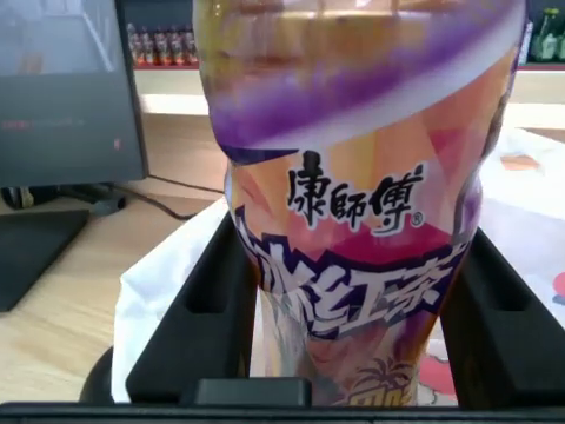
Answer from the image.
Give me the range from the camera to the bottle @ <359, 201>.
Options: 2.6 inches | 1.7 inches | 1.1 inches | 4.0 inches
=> 2.6 inches
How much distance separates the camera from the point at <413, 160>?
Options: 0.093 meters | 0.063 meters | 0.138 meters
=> 0.063 meters
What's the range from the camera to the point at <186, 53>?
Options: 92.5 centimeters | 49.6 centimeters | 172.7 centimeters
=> 172.7 centimeters
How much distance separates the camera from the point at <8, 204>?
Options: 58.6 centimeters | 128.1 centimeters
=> 58.6 centimeters
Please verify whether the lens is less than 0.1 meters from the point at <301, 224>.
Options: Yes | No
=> Yes
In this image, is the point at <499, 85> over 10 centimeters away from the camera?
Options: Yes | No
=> No
